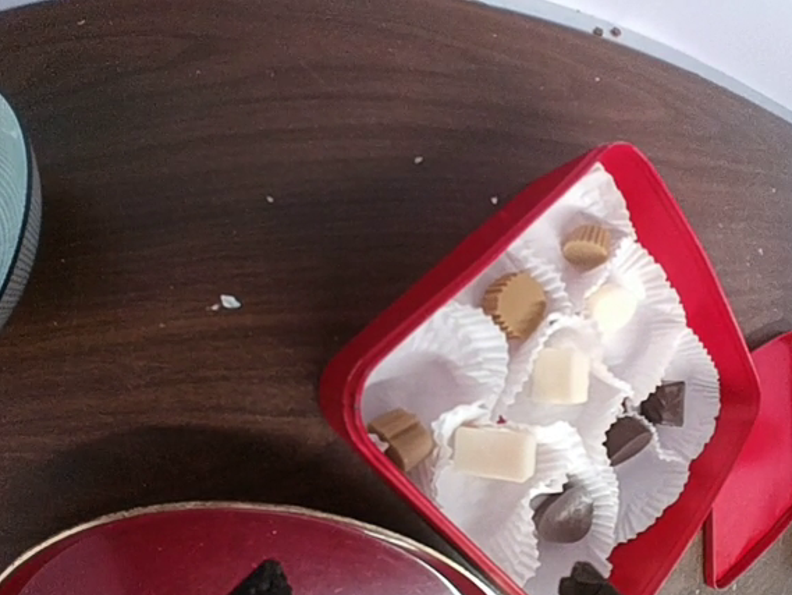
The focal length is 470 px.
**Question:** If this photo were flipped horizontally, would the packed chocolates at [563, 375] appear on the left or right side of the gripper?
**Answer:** left

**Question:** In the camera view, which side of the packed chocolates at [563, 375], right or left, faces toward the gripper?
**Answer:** left

